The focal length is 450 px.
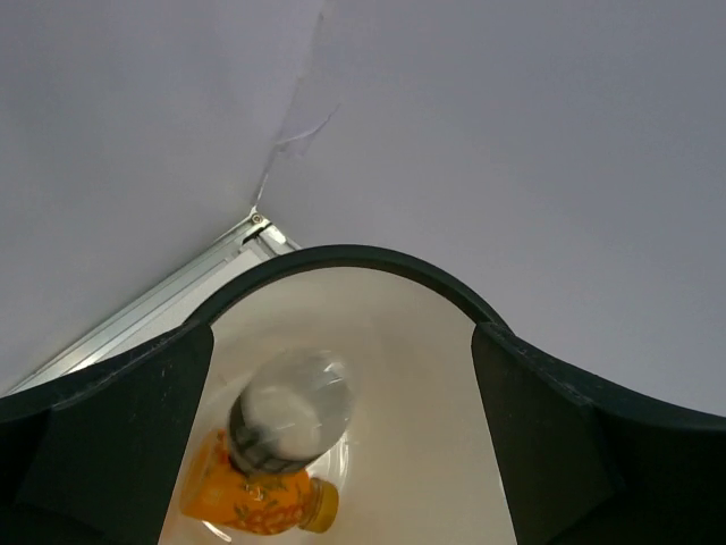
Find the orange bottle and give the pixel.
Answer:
(255, 503)

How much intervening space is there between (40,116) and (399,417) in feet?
0.804

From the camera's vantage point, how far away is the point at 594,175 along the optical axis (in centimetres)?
22.1

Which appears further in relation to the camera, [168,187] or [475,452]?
[168,187]

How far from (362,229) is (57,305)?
23.6 cm

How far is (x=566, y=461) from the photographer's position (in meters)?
0.081

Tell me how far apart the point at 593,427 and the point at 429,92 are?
227mm

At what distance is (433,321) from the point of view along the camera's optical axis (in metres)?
0.242

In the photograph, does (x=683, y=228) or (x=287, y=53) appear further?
(x=287, y=53)

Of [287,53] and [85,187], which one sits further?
[287,53]

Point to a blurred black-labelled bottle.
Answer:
(289, 414)

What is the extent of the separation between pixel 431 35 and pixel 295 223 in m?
0.244

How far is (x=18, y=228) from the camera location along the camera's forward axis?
219 mm

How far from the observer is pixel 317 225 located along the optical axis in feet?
1.379

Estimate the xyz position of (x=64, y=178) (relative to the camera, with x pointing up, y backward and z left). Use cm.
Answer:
(4.9, -21.4, 14.4)

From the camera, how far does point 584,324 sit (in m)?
0.287

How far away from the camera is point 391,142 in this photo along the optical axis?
30.0cm

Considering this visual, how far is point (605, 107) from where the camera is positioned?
0.198 metres

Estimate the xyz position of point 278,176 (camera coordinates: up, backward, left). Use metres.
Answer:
(0.095, -0.409, 0.074)
